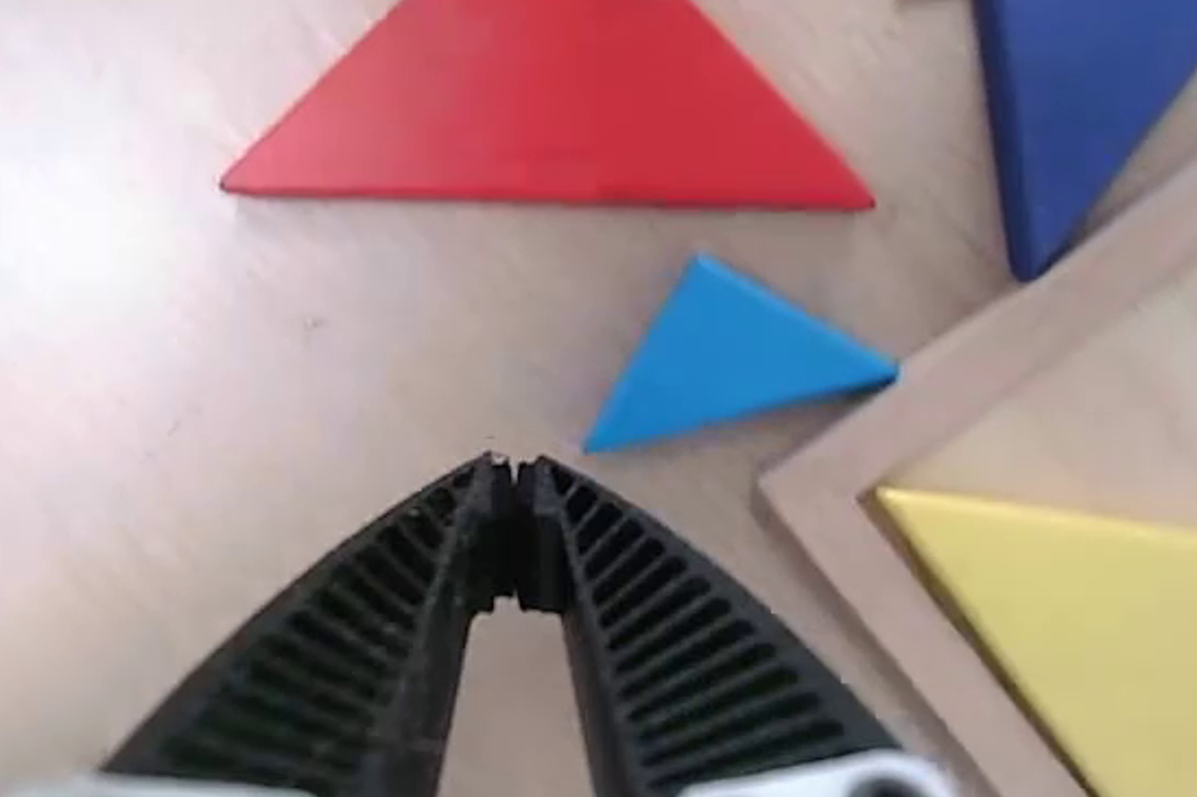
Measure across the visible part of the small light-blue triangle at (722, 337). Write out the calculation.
Actual span ≈ 2.5 cm
Opposite edges: (703, 257), (743, 418)
Apparent span = sqrt((743 - 703)^2 + (418 - 257)^2) = 166 px
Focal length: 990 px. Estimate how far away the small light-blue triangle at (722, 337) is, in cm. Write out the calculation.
Depth = focal length * actual span / apparent span = 990 * 2.5 / 166 = 14.9 cm
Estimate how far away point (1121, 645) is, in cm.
14.3
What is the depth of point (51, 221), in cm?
15.7
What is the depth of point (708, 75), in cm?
14.7
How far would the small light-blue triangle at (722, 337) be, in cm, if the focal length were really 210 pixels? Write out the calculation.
Depth = focal length * actual span / apparent span = 210 * 2.5 / 166 = 3.2 cm
